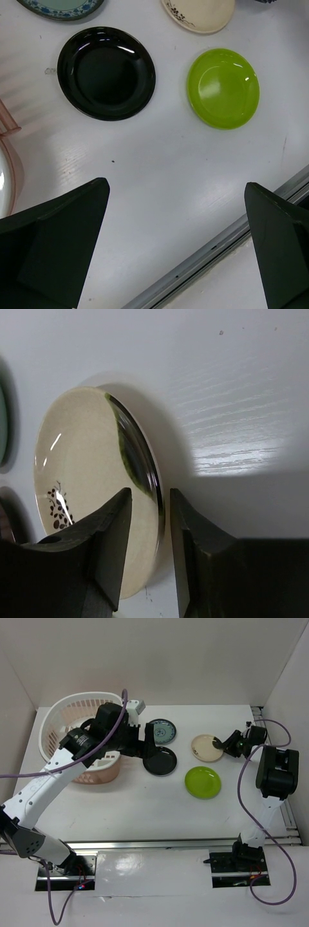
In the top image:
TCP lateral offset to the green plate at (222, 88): 3 inches right
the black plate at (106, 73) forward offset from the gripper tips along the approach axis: 11 inches
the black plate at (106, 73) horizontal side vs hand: left
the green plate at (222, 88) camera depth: 19 inches
